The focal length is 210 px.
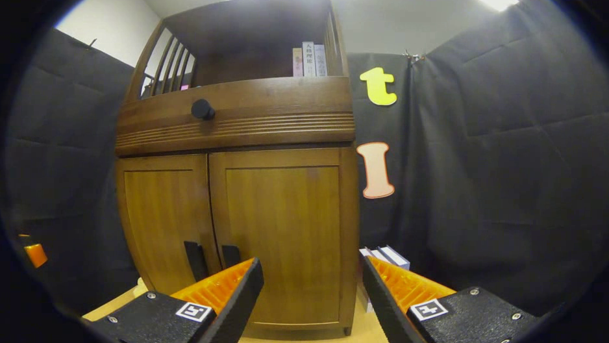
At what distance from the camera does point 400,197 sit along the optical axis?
987mm

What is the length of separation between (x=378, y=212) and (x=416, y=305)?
1.113 meters

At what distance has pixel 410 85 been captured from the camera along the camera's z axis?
957 millimetres

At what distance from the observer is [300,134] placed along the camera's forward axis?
0.353 metres

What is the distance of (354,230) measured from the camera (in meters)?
0.361

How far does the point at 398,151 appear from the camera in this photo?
1.030 m

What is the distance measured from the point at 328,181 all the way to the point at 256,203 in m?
0.135

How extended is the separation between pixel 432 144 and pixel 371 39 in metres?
0.848

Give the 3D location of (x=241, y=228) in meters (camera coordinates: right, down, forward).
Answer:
(-0.120, 0.123, 0.365)

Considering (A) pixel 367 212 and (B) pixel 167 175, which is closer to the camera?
(B) pixel 167 175

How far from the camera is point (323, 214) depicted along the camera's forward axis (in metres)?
0.363

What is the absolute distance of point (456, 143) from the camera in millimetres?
644

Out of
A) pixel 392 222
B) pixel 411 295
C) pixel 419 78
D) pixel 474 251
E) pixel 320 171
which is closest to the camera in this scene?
pixel 411 295

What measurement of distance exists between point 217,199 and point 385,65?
3.928 ft

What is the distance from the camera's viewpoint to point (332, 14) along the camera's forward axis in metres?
0.431

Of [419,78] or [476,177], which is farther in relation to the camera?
[419,78]

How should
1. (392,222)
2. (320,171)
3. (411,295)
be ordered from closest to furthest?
(411,295) → (320,171) → (392,222)

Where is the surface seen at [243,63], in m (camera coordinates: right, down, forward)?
(-0.270, -0.527, 0.764)

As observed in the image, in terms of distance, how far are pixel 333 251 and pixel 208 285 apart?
0.307 m

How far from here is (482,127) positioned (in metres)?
0.512

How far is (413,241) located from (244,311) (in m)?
0.963

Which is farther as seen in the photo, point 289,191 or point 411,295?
point 289,191

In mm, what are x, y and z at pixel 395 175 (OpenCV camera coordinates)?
(494, 24, 1048)
